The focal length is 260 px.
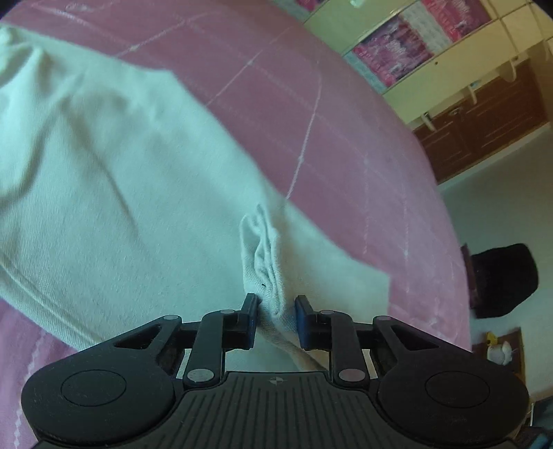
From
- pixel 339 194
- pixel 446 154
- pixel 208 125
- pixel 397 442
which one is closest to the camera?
pixel 397 442

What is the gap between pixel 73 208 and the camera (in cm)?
13.9

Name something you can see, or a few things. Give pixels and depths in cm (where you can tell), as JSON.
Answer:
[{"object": "dark chair", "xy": [501, 280]}, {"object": "pink bed cover", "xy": [311, 104], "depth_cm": 43.5}]

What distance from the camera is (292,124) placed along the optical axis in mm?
370

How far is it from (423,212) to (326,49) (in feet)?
2.415

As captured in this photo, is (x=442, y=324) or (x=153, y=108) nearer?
(x=153, y=108)

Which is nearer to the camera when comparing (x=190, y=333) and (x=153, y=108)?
(x=190, y=333)

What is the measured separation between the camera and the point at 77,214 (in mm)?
141

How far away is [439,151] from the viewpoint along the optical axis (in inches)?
83.84

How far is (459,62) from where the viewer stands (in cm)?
109.7

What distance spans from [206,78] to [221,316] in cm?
32.3

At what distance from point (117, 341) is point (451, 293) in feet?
2.415

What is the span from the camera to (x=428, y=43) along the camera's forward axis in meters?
1.081

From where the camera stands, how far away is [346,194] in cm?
38.6

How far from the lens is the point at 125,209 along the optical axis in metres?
0.167

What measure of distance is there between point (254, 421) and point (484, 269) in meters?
2.210

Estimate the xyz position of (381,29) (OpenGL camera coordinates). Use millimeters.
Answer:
(670, 1313, -1116)

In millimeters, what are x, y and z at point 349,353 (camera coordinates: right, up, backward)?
(23, -35, -72)
